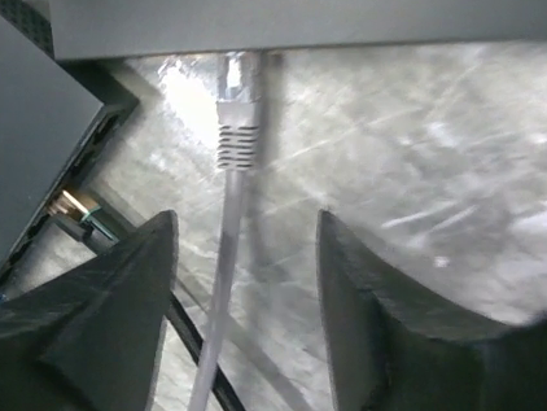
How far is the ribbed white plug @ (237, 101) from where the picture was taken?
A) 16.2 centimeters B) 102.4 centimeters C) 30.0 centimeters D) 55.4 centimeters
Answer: A
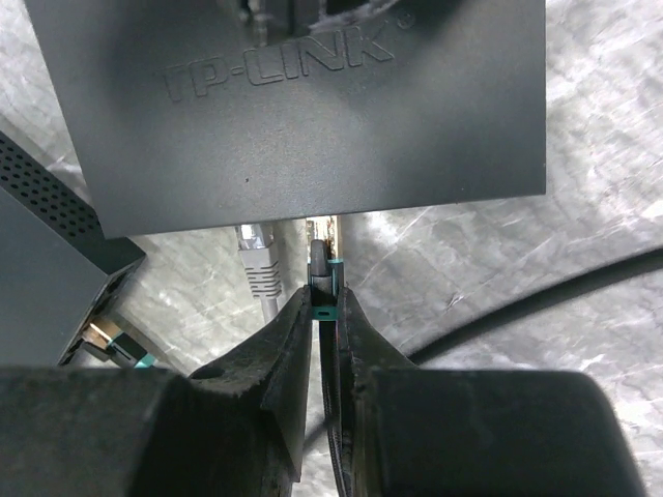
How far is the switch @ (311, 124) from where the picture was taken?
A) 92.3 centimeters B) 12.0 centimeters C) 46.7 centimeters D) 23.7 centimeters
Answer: B
